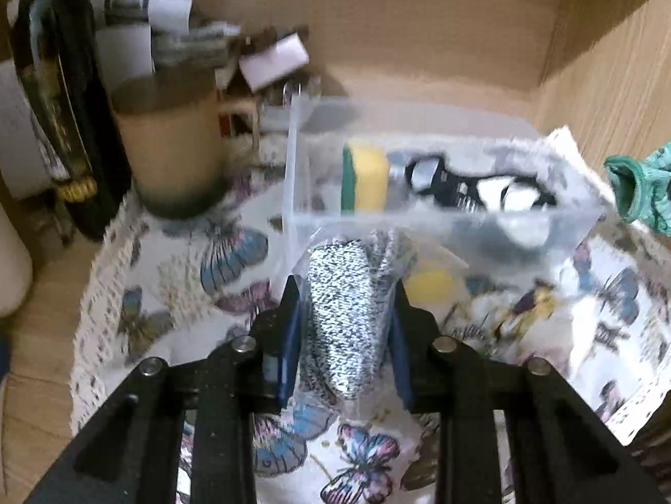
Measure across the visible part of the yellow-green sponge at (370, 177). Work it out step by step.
Actual size ≈ 3.1 cm
Edges: (342, 176), (387, 178)
Size in pixels = √((387 - 342)² + (178 - 176)²) = 45 px
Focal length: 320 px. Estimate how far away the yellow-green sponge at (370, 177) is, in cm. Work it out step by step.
Distance from the camera = focal length · actual size / size in pixels = 320 · 3.1 / 45 = 22.0 cm
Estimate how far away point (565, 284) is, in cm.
22.2
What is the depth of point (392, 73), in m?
0.414
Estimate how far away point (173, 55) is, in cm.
22.6
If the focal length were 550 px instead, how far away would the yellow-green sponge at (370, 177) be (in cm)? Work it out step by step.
Distance from the camera = focal length · actual size / size in pixels = 550 · 3.1 / 45 = 37.9 cm
